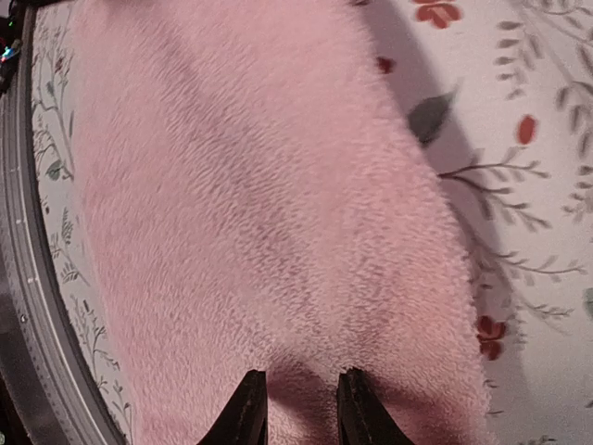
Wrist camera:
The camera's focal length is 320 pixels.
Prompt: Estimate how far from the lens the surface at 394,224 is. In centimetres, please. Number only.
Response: 9.0

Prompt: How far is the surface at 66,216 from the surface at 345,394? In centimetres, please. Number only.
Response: 20.3

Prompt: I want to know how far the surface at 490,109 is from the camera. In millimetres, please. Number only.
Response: 76

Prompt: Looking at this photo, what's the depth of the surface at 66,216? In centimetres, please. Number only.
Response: 17.6

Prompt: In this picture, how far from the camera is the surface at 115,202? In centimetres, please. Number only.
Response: 13.4

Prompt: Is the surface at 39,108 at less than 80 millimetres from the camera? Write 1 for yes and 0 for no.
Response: 0

